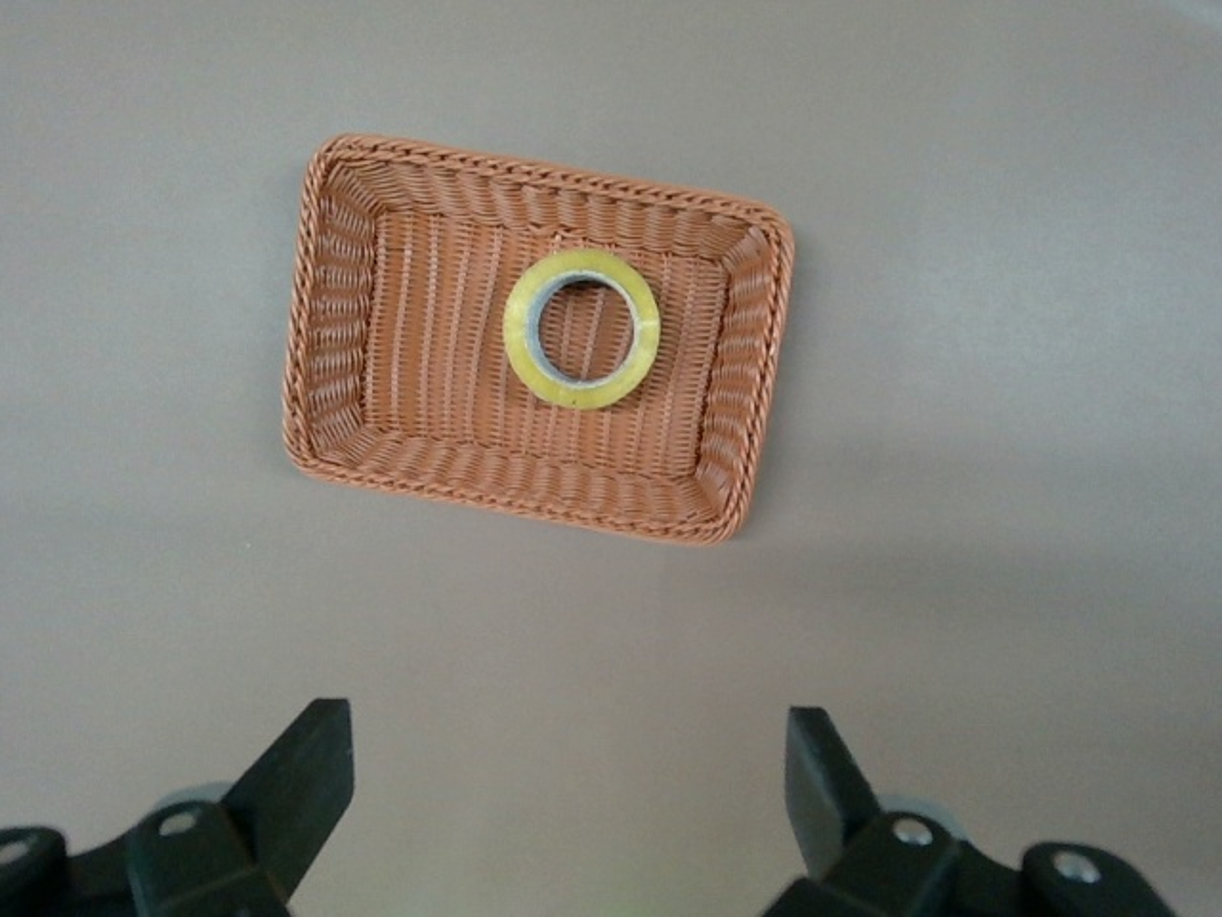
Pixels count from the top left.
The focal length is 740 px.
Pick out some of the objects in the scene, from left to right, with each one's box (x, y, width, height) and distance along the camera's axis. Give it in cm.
1. brown wicker basket: [284, 136, 508, 407]; 57.2 cm
2. yellow tape roll: [502, 248, 159, 161]; 52.4 cm

